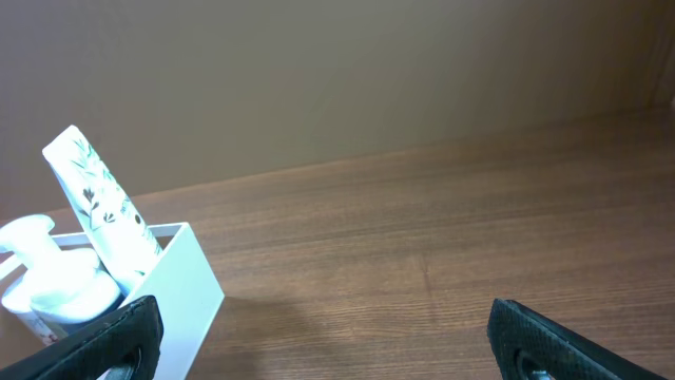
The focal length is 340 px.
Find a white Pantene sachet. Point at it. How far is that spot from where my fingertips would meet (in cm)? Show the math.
Where the fingertips would meet: at (333, 314), depth ≈ 9.5 cm
White Pantene sachet: at (118, 232), depth ≈ 27.1 cm
Ahead = object depth - fingertip depth = 27.1 - 9.5 = 17.6 cm
Right of the fingertips ≈ -17.2 cm
Down from the fingertips ≈ 0.0 cm
Distance = √(ahead² + right² + down²) = √(17.6² + (-17.2)² + 0.0²) = 24.6 cm
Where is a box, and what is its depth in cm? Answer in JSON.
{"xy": [181, 283], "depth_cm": 31.1}
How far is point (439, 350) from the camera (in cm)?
27.7
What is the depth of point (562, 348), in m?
0.07
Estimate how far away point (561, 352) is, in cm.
6.8
